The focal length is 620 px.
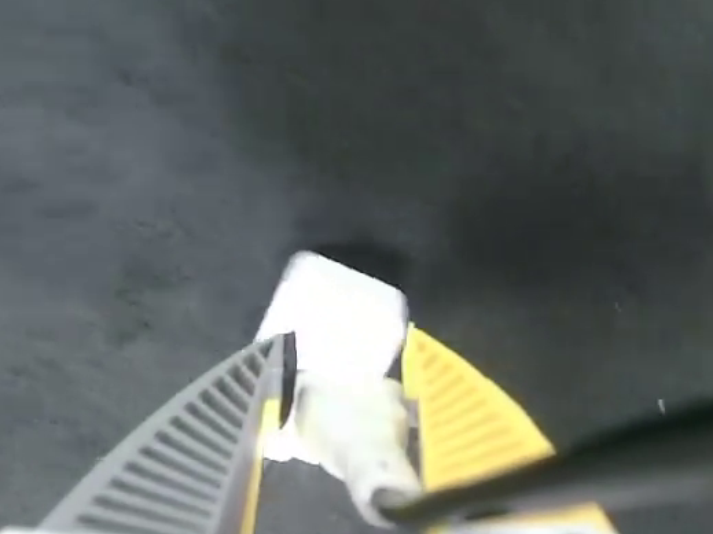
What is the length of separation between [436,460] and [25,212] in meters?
0.126

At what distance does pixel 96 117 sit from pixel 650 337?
0.501 ft

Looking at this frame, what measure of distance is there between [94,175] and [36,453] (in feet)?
0.287

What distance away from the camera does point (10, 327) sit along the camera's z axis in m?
0.171

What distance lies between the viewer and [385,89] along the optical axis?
0.149m

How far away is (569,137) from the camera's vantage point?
0.498 ft

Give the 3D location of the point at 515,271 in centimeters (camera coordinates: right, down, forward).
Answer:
(4.1, 0.1, 16.2)

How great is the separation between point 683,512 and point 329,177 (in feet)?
0.459

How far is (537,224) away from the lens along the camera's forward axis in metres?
0.158

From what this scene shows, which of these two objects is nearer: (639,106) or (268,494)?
(639,106)

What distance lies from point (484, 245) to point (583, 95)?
0.139ft

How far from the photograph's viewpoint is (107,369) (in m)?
0.174

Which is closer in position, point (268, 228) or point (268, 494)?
point (268, 228)

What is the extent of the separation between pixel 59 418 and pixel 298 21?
0.129 meters

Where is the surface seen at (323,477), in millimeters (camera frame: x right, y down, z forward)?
(-10, 61, 183)

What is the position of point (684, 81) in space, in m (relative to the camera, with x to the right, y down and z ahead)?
(0.076, -0.043, 0.147)

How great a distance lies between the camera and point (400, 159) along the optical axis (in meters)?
0.154

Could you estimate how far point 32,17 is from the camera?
0.147 m

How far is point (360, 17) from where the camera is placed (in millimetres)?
145

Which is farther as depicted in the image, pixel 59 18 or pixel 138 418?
pixel 138 418

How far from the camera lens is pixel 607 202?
0.512 feet
